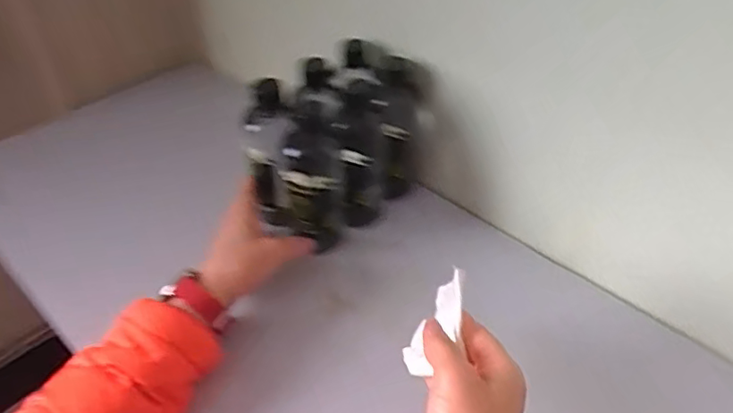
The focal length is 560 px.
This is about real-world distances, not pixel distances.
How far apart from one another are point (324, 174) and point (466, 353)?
225 millimetres

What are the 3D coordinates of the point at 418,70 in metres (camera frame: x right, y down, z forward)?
(0.055, -0.144, 0.590)

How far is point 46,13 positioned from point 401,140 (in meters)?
0.52

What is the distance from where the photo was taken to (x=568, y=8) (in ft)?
1.70

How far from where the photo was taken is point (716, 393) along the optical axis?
468mm

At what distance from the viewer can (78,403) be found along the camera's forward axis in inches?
15.90

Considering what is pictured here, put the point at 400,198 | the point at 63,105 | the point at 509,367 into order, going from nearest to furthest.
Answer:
1. the point at 509,367
2. the point at 400,198
3. the point at 63,105

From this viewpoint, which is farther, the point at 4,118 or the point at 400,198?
the point at 4,118

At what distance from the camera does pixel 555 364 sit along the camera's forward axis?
49.0 centimetres

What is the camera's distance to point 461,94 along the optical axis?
60.1 centimetres

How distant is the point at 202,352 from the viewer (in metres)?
0.45

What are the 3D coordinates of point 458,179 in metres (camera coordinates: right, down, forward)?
(0.108, -0.032, 0.658)

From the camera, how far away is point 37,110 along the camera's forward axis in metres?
1.00

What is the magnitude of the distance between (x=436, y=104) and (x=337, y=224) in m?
0.17

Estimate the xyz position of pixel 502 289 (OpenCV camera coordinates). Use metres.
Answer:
(0.141, 0.086, 0.578)

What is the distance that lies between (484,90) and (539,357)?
10.83 inches

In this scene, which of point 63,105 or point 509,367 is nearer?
point 509,367

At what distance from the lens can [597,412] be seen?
46.3 centimetres

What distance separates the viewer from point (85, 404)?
403mm

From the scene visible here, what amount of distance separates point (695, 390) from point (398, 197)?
1.156ft

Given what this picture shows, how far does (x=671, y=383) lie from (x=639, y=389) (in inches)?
1.13

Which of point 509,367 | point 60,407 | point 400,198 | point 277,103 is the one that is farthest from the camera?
point 400,198

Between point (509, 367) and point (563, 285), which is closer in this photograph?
point (509, 367)
